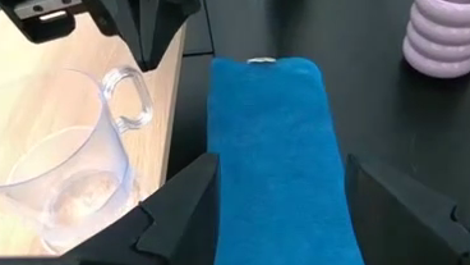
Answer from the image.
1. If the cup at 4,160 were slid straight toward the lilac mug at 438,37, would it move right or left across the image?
right
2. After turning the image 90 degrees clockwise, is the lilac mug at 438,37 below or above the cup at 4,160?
below
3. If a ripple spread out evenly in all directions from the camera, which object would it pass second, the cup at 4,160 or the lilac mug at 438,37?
the lilac mug
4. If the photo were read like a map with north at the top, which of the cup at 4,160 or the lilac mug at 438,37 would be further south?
the cup
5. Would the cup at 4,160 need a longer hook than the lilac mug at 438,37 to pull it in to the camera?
no
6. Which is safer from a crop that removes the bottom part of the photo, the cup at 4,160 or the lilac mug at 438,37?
the lilac mug
